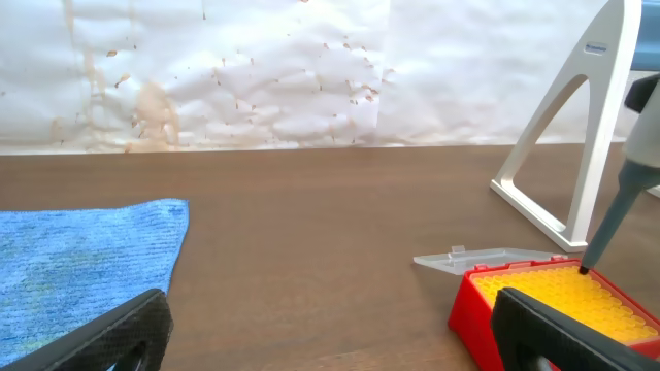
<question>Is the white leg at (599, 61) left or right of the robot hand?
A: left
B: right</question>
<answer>B: right</answer>
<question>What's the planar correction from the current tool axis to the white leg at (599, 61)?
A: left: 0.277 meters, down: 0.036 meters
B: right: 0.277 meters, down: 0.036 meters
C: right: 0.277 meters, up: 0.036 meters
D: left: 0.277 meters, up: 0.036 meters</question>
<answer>C: right: 0.277 meters, up: 0.036 meters</answer>
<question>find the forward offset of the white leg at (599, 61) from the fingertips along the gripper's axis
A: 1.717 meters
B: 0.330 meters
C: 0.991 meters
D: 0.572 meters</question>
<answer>B: 0.330 meters</answer>
